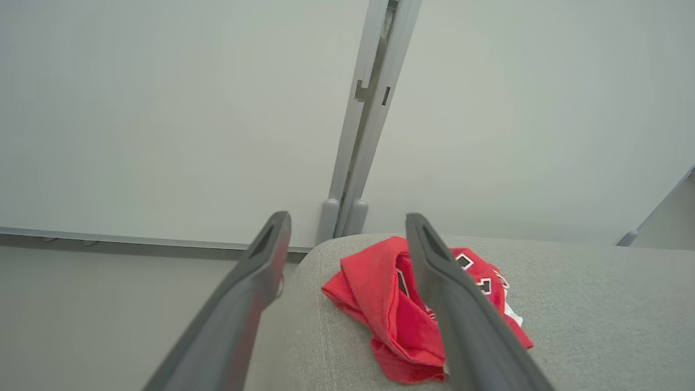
sensor-to-pixel 297,321 distance	0.331 m
distance from camera to pixel 381,333	0.227 m
distance camera to pixel 113,64	0.453 m
farther item, pixel 385,24 vs pixel 336,373	pixel 385,24
pixel 80,327 camera range	0.524 m
